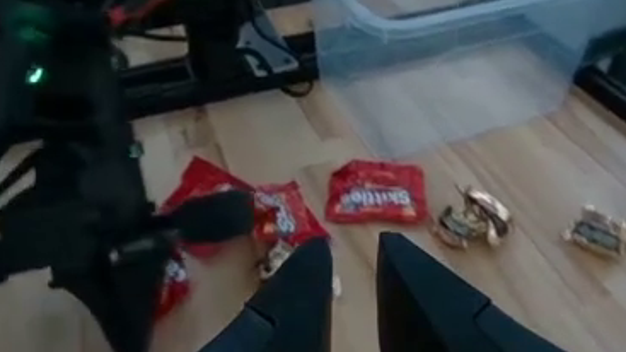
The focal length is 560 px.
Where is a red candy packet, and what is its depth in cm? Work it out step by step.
Position in the image: (377, 190)
Edge pixels: (330, 192), (423, 192)
Size in the image = 423 - 330 = 93 px
Actual size ≈ 8.0 cm
Depth = focal length * actual size / size in the image = 560 * 8.0 / 93 = 48.2 cm
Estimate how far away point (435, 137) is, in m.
0.520
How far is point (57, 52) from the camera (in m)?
0.288
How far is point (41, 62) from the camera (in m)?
0.274
